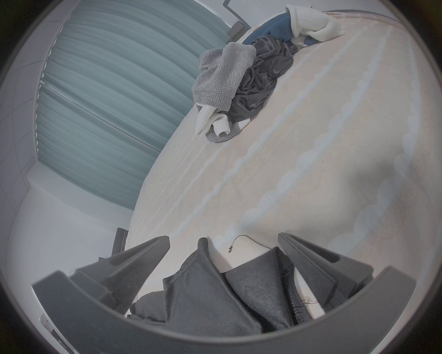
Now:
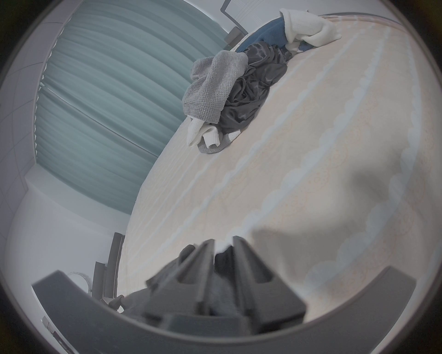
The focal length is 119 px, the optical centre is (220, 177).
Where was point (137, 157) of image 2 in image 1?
[140, 152]
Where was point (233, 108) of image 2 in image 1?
[244, 96]
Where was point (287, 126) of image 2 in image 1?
[297, 113]
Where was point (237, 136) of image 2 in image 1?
[247, 124]
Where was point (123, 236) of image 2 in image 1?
[126, 231]
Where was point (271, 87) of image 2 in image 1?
[278, 78]
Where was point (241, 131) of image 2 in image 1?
[251, 120]
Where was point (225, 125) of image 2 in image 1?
[235, 113]
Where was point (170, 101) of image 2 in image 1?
[173, 95]
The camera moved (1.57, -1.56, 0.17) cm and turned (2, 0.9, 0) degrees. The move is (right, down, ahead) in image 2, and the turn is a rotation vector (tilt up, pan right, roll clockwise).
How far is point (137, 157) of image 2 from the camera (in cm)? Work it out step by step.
In image 1: (140, 152)
Lens distortion: too large to triangulate
Estimated depth ≈ 142.2 cm
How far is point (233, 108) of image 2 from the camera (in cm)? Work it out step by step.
In image 1: (244, 96)
Lens distortion: too large to triangulate
Estimated depth ≈ 17.7 cm
